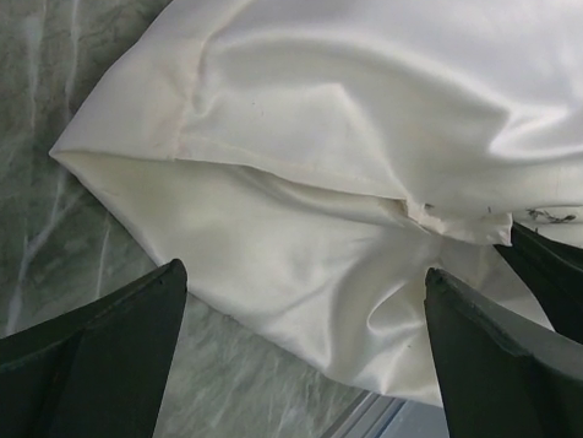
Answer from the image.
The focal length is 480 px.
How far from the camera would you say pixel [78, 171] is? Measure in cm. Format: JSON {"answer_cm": 15.5}
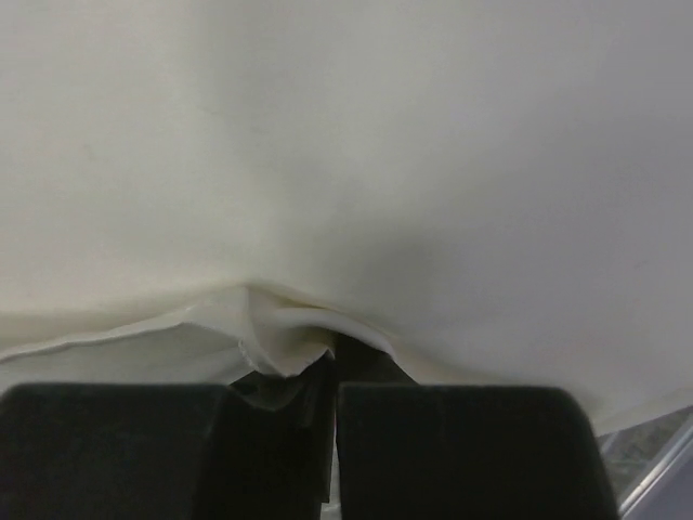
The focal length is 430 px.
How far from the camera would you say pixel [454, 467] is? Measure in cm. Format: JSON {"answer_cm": 3.0}
